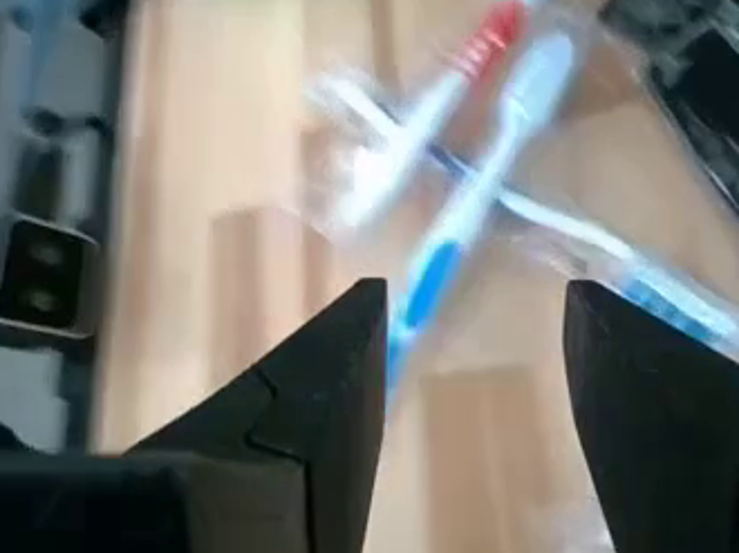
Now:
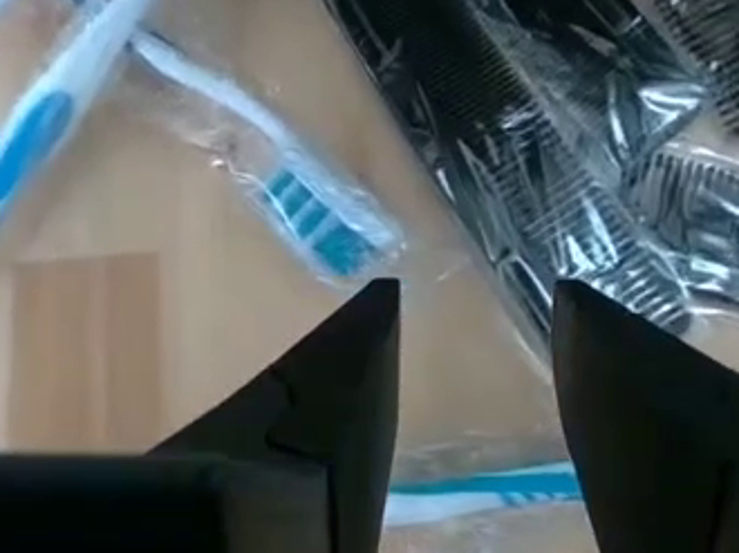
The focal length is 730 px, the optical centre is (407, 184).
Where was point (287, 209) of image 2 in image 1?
hidden
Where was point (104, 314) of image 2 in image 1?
[497, 412]
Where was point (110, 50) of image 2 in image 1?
[483, 205]
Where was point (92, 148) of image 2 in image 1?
[474, 282]
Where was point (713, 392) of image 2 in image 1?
on the gripper
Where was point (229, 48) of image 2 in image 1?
[572, 191]
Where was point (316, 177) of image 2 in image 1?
[664, 283]
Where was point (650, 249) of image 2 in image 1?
out of view
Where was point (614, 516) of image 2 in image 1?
on the gripper
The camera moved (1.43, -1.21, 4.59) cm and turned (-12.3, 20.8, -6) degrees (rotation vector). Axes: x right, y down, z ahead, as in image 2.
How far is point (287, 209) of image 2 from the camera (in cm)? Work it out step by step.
Match in image 1: hidden, so can't triangulate
Estimated depth ≈ 16.7 cm
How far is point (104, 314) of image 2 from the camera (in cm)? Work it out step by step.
Match in image 1: (497, 412)
Lens distortion: small
Without the rotation = (497, 412) rotated by (12.3, -20.8, 6) degrees = (213, 245)
Parallax in x = 213 - 104 = 109 px
Pixels from centre = 213 - 407 = -194 px
Depth = (focal length × move right - pixels from centre × move ahead) / parallax = (730 × 1.43 - (-194) × 4.59) / 109 = (1043.9 - (-890.46)) / 109 = 1934.36 / 109 = 17.7 cm
